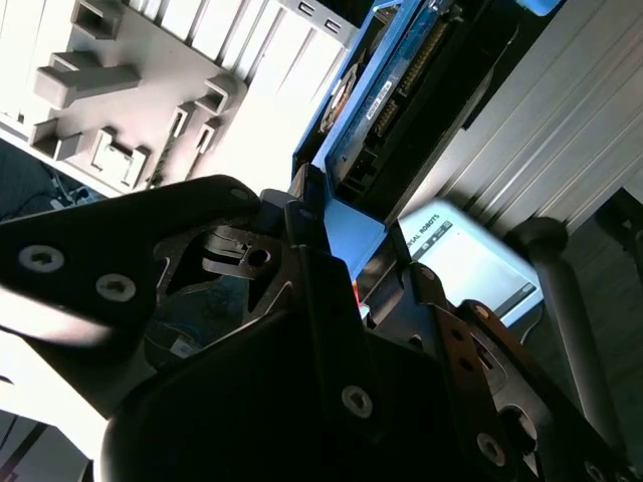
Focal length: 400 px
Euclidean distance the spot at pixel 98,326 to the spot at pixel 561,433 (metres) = 0.099
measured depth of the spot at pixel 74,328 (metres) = 0.063
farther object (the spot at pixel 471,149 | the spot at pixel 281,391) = spot at pixel 471,149
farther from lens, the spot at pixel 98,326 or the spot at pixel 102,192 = spot at pixel 102,192
